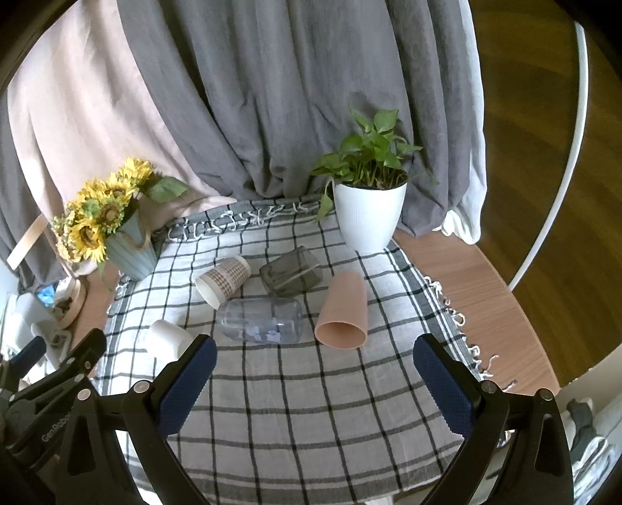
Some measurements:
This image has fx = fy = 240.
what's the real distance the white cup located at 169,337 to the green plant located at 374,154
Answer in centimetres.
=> Around 42.2 cm
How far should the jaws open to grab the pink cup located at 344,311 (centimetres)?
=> Around 6.6 cm
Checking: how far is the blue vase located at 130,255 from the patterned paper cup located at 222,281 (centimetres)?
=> Around 27.0 cm
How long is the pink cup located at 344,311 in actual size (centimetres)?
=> Around 12.5 cm
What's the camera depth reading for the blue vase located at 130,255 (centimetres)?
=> Around 43.0 cm
